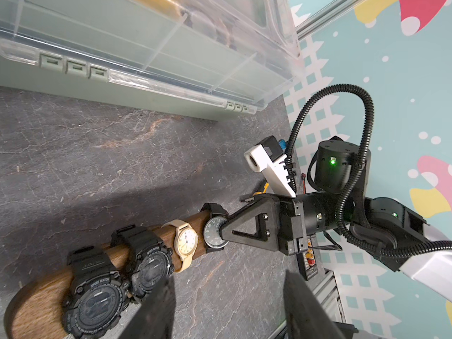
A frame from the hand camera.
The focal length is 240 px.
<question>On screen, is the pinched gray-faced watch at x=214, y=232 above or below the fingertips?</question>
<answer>The pinched gray-faced watch at x=214, y=232 appears above the fingertips in the photo.</answer>
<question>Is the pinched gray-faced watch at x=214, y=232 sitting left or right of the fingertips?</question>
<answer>That's left.</answer>
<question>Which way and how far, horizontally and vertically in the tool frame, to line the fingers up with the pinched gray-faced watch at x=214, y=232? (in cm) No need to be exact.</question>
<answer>Move 2cm left and 15cm down.</answer>
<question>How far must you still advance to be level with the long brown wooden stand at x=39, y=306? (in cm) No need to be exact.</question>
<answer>Roughly 6cm ahead of the tips.</answer>
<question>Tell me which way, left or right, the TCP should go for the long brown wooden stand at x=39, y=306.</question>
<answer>That's left.</answer>
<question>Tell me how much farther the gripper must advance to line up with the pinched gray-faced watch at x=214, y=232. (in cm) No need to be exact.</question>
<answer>18cm ahead.</answer>
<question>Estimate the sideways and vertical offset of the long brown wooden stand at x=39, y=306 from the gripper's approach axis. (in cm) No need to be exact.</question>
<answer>Go 15cm left and 10cm down.</answer>
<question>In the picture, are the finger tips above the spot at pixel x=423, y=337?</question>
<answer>Yes.</answer>
